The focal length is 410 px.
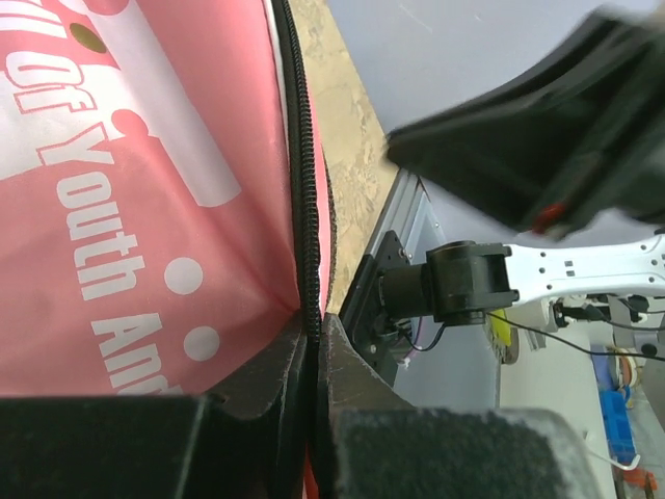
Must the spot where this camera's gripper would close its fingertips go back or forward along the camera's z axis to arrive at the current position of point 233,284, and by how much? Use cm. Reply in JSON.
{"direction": "back", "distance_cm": 2.1}

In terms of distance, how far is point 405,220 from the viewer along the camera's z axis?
2.094 feet

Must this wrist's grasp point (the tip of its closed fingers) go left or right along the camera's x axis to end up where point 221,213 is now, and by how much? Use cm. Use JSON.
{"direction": "left", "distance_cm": 2.9}

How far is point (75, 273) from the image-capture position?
114 mm

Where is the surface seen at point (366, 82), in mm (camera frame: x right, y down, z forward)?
(42, -264, 627)

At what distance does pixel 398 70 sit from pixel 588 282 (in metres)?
0.396

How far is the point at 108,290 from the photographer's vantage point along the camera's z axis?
116 mm

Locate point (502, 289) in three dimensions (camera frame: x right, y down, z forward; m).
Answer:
(0.171, 0.038, 0.424)

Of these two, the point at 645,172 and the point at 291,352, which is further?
the point at 645,172

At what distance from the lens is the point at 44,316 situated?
11.0 cm

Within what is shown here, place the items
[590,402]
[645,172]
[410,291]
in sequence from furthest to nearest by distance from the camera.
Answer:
1. [590,402]
2. [410,291]
3. [645,172]

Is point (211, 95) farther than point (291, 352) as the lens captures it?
Yes

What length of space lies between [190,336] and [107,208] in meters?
0.045

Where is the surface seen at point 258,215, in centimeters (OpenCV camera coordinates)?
(-2.5, -1.1, 12.5)

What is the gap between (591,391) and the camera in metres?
2.484

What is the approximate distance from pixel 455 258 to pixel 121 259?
367mm

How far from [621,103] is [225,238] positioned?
16.6cm

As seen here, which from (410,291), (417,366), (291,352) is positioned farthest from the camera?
(417,366)

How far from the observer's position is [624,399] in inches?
98.05

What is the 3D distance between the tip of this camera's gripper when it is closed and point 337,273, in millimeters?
295

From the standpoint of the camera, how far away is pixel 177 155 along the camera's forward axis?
0.129 metres

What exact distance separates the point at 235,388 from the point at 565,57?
0.207 meters

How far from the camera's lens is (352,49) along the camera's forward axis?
598 mm

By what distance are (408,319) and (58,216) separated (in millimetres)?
459

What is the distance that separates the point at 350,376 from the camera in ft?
0.284

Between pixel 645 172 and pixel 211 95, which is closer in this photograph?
pixel 211 95

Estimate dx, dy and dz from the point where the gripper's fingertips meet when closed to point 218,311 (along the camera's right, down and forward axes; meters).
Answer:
(-0.029, -0.006, -0.024)
